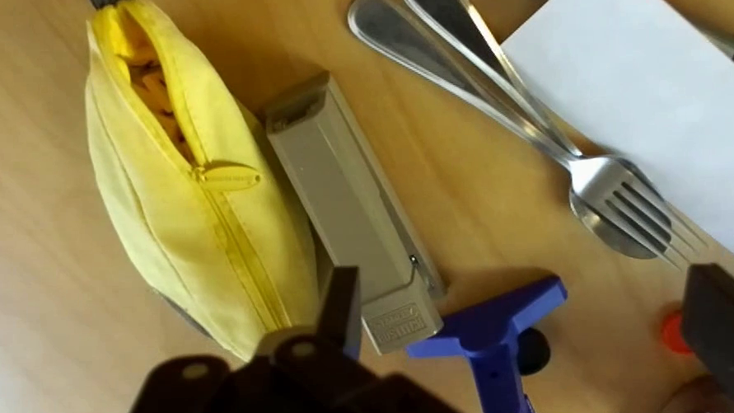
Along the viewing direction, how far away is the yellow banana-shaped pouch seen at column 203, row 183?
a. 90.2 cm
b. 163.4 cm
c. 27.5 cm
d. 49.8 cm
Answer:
c
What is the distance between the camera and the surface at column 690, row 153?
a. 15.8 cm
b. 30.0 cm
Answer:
b
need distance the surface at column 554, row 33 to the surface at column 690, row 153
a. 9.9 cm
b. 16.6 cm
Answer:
a
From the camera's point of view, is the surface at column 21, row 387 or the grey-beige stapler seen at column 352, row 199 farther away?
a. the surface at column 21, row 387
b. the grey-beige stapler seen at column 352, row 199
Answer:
a
